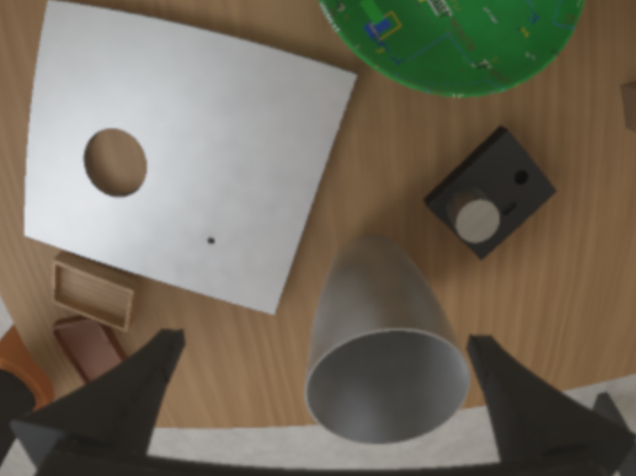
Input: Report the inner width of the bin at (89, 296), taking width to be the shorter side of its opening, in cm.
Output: 4 centimetres
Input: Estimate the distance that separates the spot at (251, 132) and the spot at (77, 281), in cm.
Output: 20 centimetres
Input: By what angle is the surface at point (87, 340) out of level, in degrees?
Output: 0 deg
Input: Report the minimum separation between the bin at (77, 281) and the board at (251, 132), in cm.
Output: 1 centimetre
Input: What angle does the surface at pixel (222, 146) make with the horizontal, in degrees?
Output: 0 deg
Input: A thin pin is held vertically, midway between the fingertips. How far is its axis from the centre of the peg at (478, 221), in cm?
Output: 10 centimetres
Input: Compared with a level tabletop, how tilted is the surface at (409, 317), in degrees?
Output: 89 deg
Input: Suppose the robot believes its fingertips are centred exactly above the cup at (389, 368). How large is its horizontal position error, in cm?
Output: 9 centimetres
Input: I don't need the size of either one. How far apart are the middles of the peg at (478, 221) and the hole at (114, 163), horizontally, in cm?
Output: 24 centimetres
